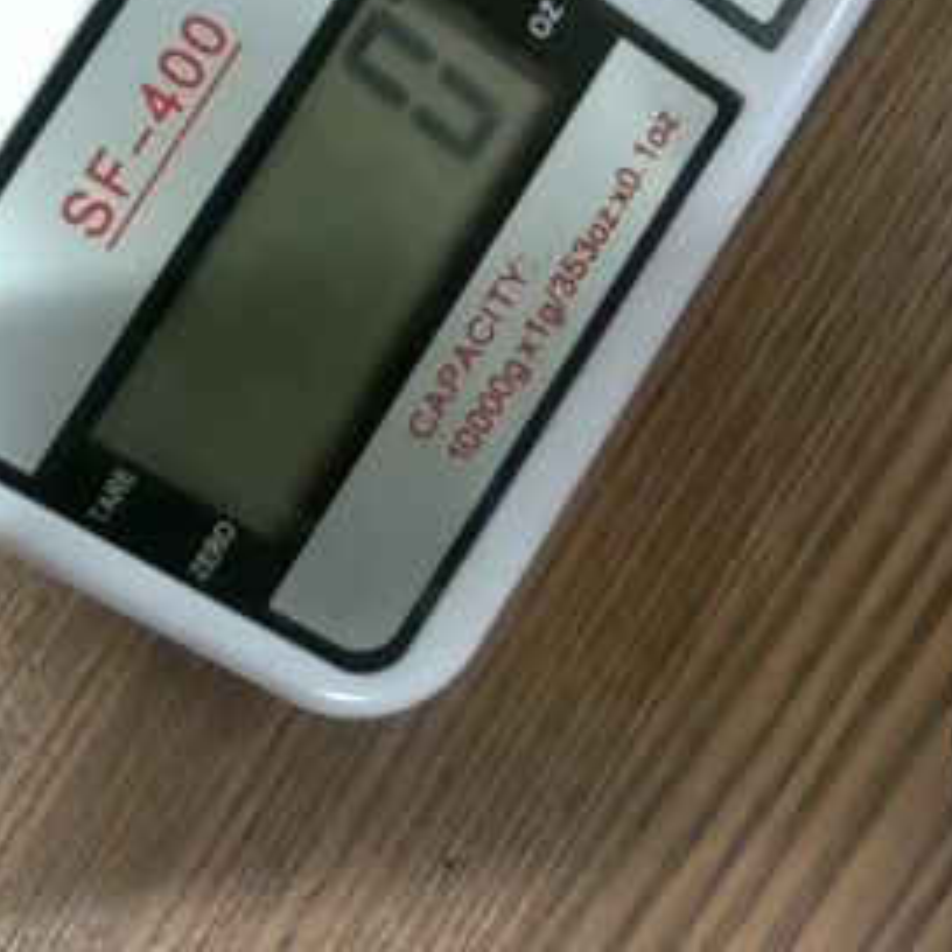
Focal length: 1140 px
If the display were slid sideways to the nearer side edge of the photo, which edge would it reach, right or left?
left
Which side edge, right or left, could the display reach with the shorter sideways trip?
left
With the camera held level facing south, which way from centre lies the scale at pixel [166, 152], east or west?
east
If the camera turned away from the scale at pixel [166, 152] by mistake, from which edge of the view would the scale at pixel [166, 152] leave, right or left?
left
